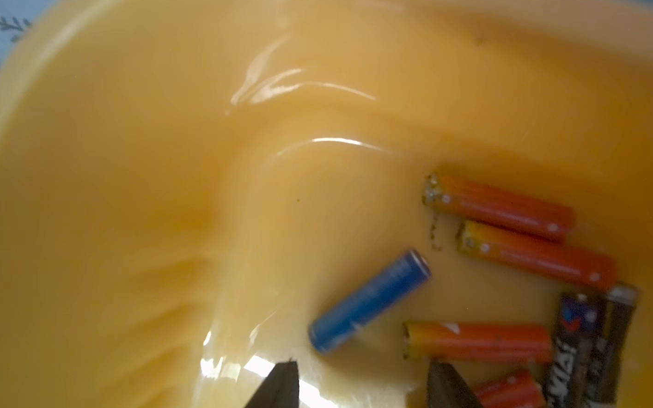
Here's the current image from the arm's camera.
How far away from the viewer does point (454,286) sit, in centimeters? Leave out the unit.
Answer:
10
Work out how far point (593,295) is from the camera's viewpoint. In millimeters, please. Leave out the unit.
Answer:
86
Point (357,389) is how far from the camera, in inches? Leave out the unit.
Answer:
4
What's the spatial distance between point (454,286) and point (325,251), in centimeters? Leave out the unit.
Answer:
5
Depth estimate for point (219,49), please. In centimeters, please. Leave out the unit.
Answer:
7
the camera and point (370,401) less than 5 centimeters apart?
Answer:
no
